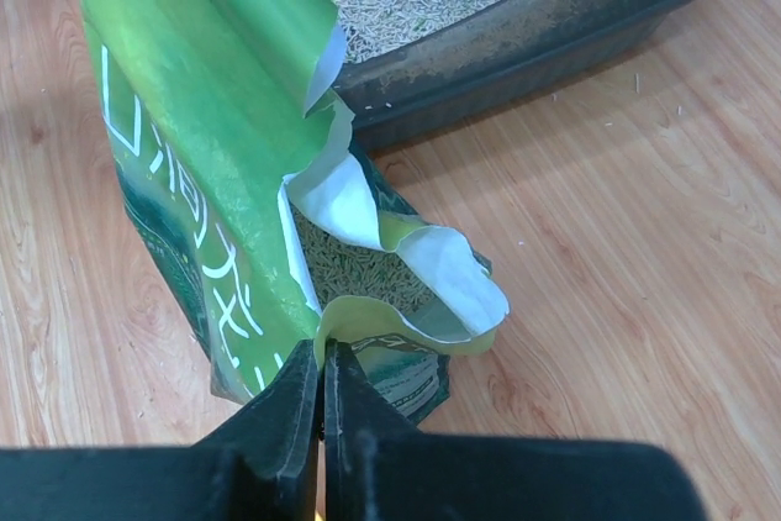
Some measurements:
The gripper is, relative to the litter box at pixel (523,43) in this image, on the left.
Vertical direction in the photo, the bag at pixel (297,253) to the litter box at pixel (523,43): up.
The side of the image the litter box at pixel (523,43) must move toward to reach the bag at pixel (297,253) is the left.
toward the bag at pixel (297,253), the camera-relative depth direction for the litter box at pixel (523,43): closer
